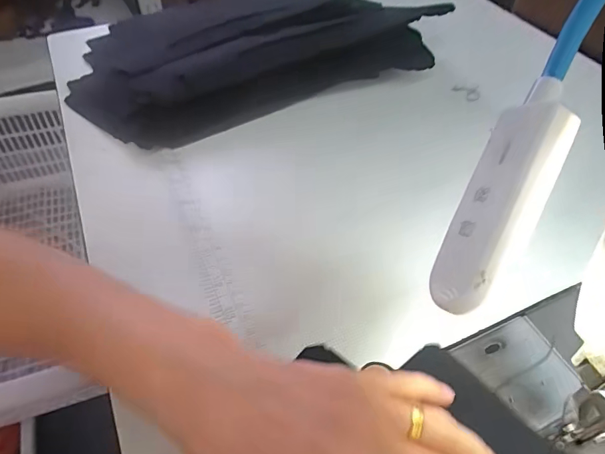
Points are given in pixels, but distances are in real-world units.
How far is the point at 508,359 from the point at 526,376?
0.040 ft

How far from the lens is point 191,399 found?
169 mm

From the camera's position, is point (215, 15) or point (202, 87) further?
point (215, 15)

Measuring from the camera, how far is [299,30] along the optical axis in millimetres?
443

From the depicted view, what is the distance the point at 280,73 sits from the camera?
39.3cm

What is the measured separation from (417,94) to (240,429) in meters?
0.36

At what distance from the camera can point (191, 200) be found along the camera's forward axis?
0.33 m

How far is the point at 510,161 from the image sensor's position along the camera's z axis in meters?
0.15

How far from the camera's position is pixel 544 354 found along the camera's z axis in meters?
0.25

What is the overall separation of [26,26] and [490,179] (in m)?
1.90

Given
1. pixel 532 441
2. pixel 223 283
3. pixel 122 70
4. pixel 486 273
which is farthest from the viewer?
pixel 122 70

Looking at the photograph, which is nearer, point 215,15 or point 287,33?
point 287,33

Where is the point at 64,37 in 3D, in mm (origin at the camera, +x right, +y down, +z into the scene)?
(-277, -220, 502)

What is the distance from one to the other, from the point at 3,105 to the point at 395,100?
0.55m

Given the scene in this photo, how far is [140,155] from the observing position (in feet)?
1.21

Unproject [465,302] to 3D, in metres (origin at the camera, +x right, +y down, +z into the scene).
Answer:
(0.054, 0.025, 0.143)

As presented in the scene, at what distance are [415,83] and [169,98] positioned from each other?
235 mm

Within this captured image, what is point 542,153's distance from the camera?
5.64 inches

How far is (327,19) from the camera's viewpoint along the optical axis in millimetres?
446

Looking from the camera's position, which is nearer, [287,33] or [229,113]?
[229,113]

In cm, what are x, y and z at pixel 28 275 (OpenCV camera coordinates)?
(-13.8, 2.4, 21.8)

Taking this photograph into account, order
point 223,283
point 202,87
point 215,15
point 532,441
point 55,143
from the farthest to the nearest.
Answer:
point 55,143 → point 215,15 → point 202,87 → point 223,283 → point 532,441
